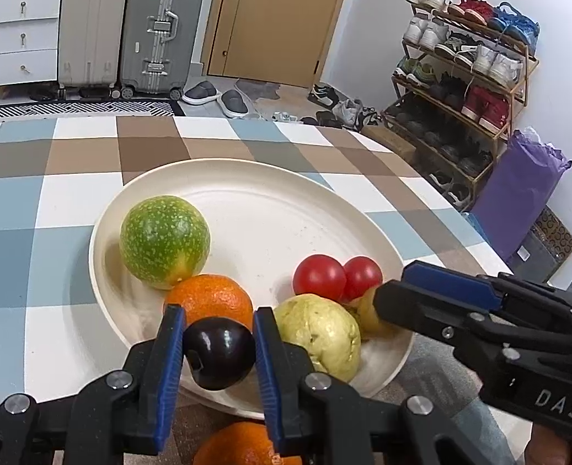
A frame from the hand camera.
> Need depth of the shoe rack at x=466, y=64 from the camera. Use inches. No need to be exact. Tell me briefly.
The depth of the shoe rack at x=466, y=64 is 54 inches.
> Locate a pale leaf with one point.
I don't see any pale leaf in this image.
> Where in the image can you see a pale guava?
x=320, y=335
